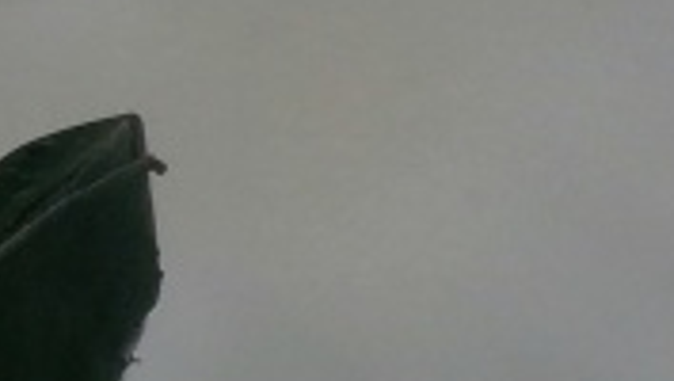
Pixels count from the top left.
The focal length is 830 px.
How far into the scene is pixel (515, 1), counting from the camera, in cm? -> About 27.9 centimetres.
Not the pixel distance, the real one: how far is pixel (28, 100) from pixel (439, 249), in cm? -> Best guess: 14.9 centimetres.
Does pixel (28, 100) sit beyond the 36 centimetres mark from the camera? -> no
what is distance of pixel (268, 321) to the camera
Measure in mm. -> Depth: 199 millimetres.
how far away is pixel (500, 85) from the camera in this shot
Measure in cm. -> It's roughly 24.7 centimetres from the lens.
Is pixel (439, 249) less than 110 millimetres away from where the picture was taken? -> no
